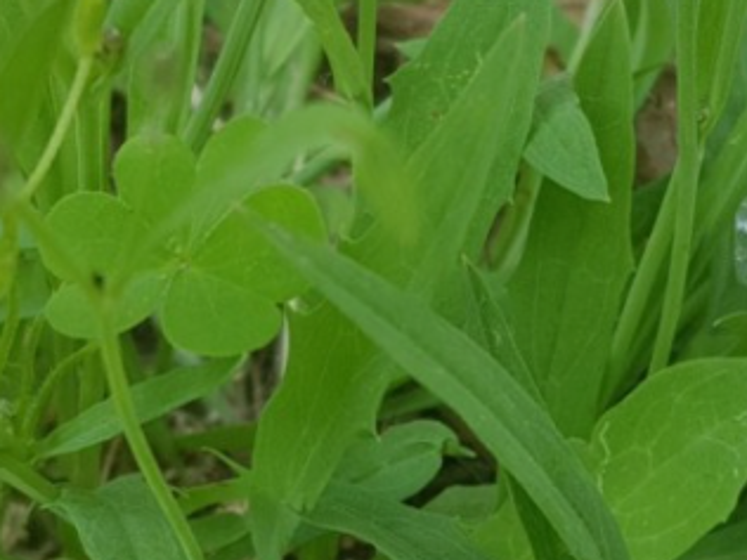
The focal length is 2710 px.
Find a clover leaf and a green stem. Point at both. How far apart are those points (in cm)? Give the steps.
Clover leaf: at (178, 249), depth ≈ 36.3 cm
Green stem: at (154, 480), depth ≈ 34.7 cm
Difference across the image ≈ 3.1 cm
Depth difference = 36.3 - 34.7 = 1.6 cm
Straight-line distance = √(difference across the image² + depth difference²) = √(3.1² + 1.6²) = 3.5 cm
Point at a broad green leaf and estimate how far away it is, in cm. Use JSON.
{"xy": [481, 405], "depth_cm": 34.6}
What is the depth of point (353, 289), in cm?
32.8
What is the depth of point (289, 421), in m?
0.384
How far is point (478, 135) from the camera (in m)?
0.361
